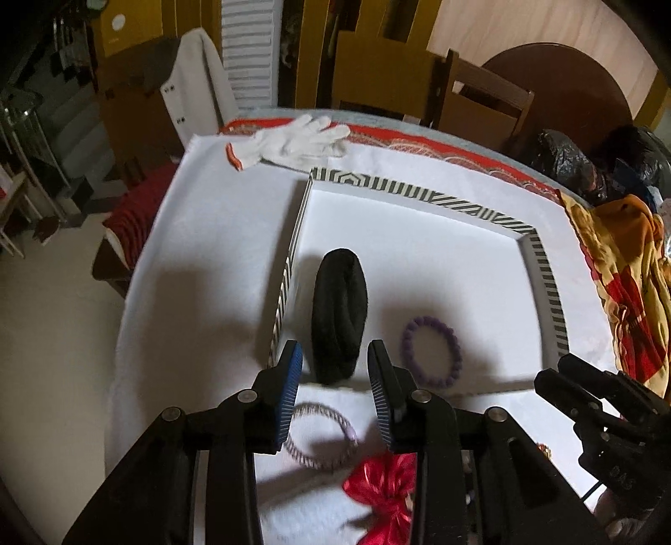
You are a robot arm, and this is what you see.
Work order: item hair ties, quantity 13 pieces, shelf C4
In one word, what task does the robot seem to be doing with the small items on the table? Sorting
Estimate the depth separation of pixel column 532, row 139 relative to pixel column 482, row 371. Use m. 0.393m
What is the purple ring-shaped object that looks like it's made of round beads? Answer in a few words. A purple beaded bracelet
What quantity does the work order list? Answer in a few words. 13 pieces
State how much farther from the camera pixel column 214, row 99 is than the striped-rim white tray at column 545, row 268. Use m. 0.319m
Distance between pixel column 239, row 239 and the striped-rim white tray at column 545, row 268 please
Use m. 0.393m
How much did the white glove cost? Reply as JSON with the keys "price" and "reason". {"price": null, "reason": "can't tell the price from a photo"}
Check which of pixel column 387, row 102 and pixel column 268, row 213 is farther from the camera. pixel column 387, row 102
